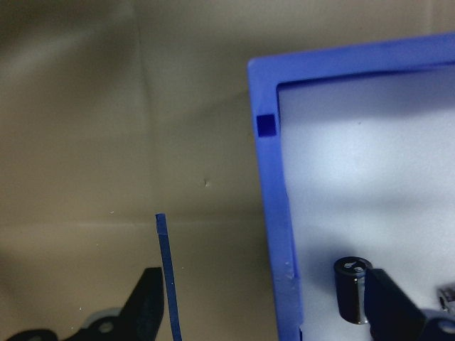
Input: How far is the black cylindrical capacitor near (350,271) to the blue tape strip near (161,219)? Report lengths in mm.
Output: 174
